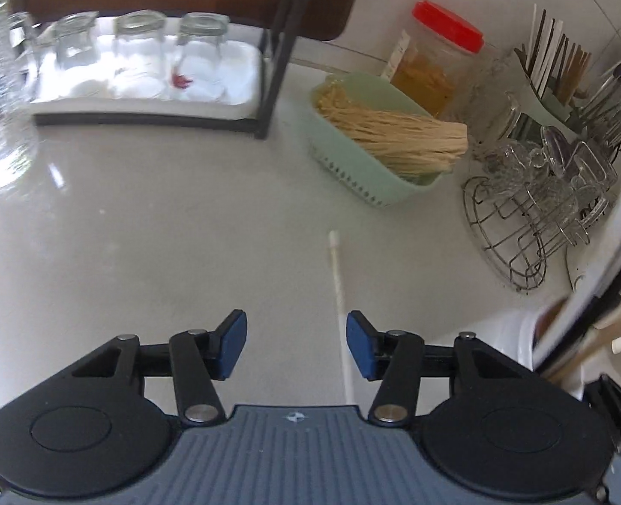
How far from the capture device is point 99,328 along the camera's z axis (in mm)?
176

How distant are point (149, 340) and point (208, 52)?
0.261 m

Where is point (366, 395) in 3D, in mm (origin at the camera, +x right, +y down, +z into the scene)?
(41, 104, 215)

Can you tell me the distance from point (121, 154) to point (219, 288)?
15.4 cm

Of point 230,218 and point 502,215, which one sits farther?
point 502,215

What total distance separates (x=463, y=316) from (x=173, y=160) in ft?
0.993

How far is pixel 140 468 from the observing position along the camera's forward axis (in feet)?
0.136

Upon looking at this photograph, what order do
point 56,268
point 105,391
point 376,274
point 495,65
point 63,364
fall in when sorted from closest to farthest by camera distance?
point 105,391
point 63,364
point 56,268
point 376,274
point 495,65

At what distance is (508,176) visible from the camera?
306 millimetres

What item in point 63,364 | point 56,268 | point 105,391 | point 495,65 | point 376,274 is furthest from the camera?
point 495,65

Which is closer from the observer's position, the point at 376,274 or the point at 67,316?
the point at 67,316

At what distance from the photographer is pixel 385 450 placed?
0.051 meters

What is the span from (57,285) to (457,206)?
404mm

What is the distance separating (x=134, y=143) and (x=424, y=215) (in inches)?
11.65

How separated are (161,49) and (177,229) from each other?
0.619 ft

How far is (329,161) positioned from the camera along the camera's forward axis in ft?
0.934

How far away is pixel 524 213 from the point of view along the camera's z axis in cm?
39.3

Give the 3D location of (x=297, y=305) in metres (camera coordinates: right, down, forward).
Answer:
(-0.009, 0.039, 0.233)

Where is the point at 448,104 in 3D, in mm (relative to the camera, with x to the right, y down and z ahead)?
(191, -201, 379)

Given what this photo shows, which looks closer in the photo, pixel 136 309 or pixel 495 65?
pixel 136 309

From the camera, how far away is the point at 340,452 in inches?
2.01

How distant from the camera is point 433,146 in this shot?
25.8 centimetres

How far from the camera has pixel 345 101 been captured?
28.0 centimetres
